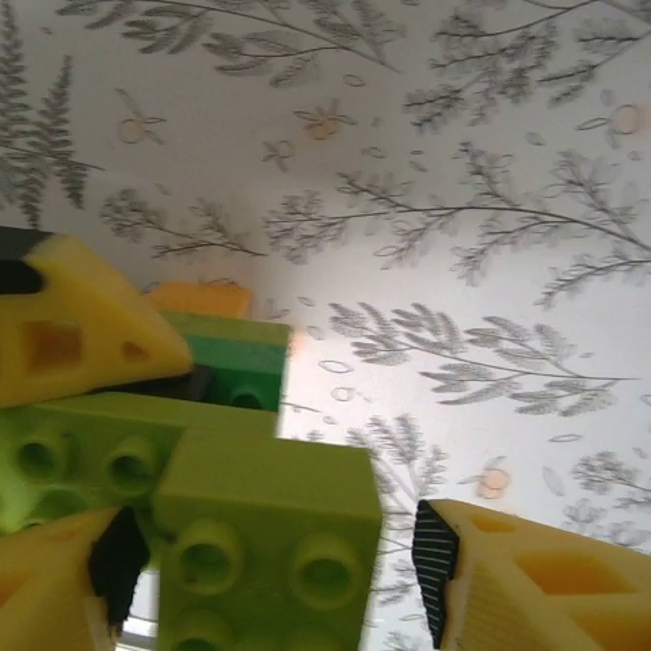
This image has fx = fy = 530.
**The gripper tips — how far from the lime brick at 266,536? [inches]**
Around 0.9 inches, I'd say.

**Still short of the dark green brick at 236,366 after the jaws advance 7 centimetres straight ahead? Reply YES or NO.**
NO

